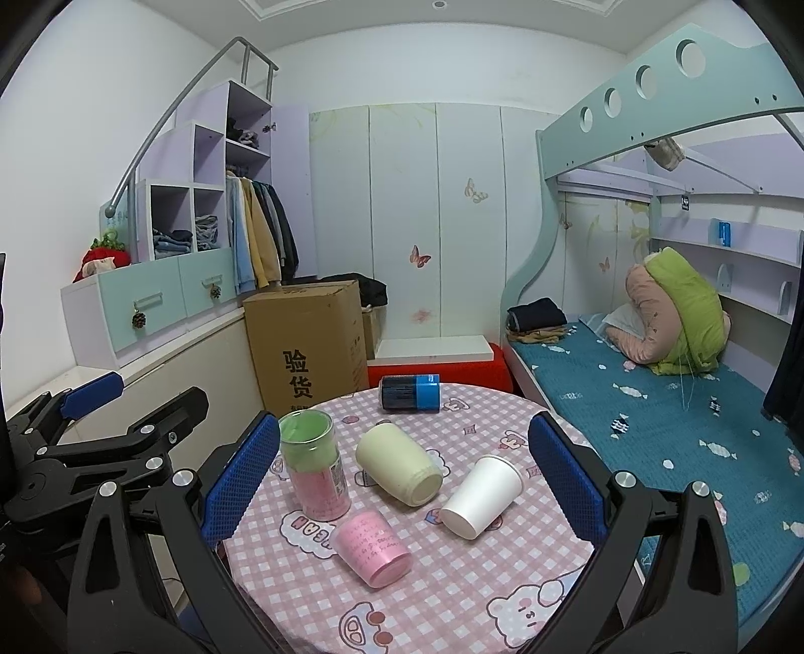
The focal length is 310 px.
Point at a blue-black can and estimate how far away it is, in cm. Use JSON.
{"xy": [410, 393], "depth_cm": 55.7}
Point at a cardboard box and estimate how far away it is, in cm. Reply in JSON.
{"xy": [309, 341], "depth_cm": 120.6}
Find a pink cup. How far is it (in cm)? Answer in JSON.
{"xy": [373, 549], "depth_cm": 23.9}
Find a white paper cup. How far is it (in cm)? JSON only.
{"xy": [483, 496], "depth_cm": 29.6}
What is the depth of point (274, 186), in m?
1.621
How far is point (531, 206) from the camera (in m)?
1.654
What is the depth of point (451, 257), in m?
1.786
